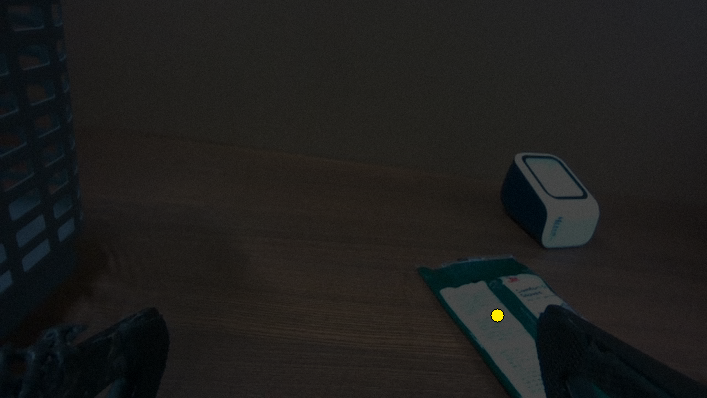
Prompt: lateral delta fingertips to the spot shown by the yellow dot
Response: 13.4 centimetres right.

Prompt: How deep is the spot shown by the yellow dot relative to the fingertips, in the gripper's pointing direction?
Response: 18.1 centimetres.

